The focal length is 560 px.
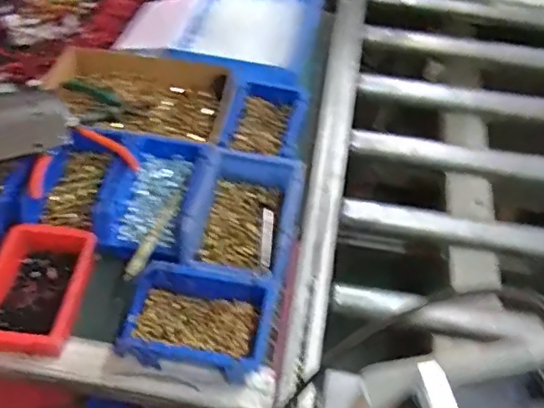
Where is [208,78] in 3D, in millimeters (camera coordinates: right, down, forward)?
(-99, -194, 881)

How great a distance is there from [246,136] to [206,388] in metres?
0.35

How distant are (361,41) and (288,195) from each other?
1.625 ft

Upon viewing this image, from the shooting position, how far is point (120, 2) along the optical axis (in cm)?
97.0

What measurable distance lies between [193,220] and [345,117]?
1.219 ft

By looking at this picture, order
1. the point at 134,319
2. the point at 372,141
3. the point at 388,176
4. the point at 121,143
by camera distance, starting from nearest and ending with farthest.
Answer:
the point at 134,319 → the point at 121,143 → the point at 372,141 → the point at 388,176

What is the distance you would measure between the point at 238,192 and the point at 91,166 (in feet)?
0.67

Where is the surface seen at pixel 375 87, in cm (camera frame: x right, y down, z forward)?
(18.5, -20.7, 100.3)

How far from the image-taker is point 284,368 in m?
0.66

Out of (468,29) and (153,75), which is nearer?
(153,75)

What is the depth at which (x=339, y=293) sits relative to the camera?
2.434 feet

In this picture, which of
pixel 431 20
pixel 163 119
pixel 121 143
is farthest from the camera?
pixel 431 20

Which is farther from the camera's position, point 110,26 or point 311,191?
point 110,26

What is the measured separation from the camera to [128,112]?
0.84m

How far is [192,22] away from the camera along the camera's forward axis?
917 millimetres

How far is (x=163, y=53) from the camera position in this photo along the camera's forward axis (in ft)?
2.93

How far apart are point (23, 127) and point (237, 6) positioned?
0.42 meters

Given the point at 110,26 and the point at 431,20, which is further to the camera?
the point at 431,20

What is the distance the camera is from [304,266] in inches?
29.09

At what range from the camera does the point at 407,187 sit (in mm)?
1327

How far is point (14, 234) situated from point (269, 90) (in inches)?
15.76

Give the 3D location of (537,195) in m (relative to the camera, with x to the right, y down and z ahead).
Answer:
(0.704, -0.022, 1.487)

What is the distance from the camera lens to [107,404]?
0.82 meters
